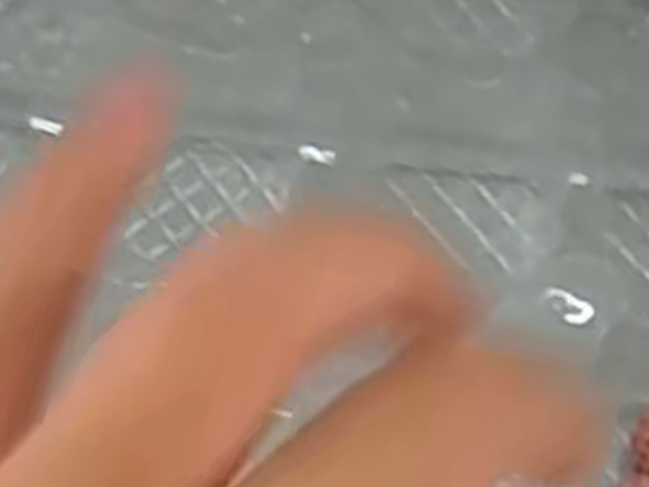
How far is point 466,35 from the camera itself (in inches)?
12.26

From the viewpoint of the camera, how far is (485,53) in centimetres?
31.0

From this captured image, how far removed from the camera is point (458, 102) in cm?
30.3

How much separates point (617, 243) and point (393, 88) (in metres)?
0.058

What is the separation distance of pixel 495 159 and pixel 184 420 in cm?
17.9

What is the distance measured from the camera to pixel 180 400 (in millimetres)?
129

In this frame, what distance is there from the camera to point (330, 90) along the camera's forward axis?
0.300 m

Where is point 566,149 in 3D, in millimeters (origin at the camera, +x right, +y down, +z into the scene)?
(52, -20, 299)

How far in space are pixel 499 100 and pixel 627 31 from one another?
0.034 meters

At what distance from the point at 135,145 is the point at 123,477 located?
0.133ft

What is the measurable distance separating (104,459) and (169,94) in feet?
0.149

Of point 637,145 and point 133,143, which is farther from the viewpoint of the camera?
point 637,145

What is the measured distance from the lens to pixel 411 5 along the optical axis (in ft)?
1.031

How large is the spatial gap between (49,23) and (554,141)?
0.113 m

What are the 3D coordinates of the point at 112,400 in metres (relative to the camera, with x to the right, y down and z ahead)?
(-0.019, 0.014, 0.130)

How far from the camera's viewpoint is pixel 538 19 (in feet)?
1.028

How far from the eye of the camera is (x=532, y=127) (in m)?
0.302

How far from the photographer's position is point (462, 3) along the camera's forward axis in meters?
0.315

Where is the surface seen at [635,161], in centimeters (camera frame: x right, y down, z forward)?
(6.6, -1.7, 29.8)

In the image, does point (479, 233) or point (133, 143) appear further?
point (479, 233)
